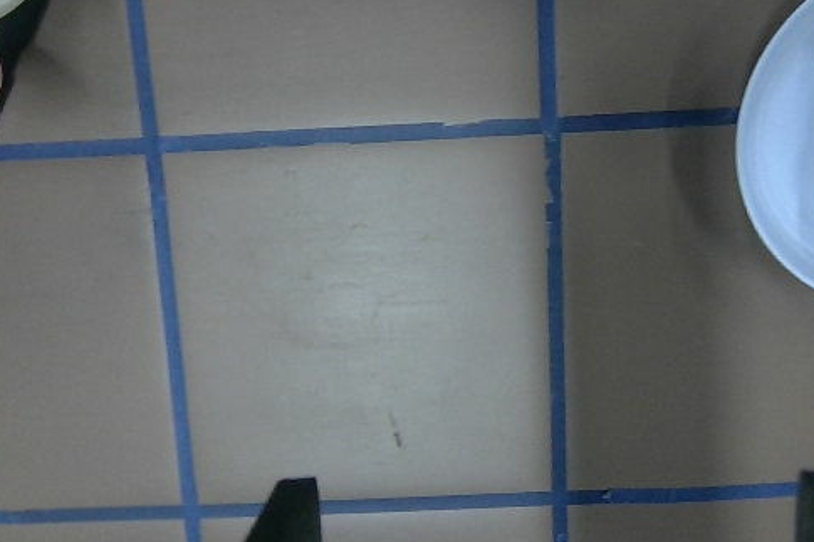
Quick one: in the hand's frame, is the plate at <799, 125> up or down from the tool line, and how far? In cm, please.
7.6 centimetres up
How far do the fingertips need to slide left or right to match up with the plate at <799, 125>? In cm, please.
17.5 centimetres to the right
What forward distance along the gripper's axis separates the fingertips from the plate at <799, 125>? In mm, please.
324 millimetres
